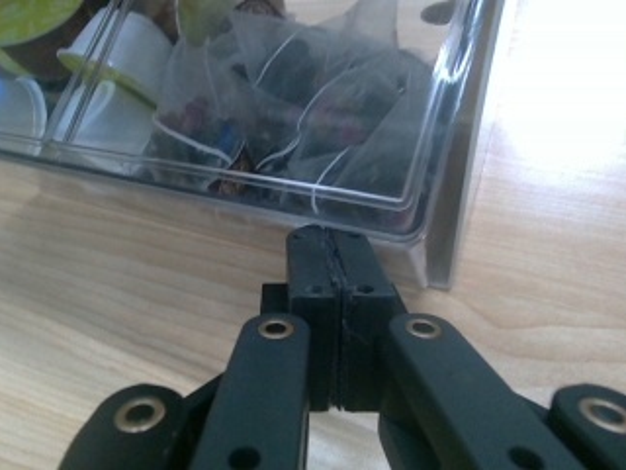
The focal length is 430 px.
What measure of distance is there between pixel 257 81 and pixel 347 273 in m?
0.111

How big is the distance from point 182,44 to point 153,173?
0.255ft

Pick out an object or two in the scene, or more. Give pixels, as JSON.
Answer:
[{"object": "clear organizer", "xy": [450, 147]}]

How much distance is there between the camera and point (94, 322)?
19.2cm

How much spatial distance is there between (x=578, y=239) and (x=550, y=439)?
164 millimetres

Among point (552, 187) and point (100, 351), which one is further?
point (552, 187)

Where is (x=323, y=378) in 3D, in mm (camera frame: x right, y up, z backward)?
(2, -27, -81)

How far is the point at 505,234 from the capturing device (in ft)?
0.643

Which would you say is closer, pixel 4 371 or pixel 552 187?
pixel 4 371

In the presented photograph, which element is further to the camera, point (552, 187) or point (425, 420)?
point (552, 187)

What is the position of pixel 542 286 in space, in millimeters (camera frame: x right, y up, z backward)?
(92, -21, -175)

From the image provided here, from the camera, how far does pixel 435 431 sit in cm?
5.6

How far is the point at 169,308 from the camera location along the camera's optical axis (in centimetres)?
19.2

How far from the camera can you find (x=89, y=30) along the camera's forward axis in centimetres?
18.2

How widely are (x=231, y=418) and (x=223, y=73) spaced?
0.150 metres

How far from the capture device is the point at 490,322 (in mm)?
168

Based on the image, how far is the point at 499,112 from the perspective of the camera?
0.257 m

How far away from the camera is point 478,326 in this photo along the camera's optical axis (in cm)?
16.8
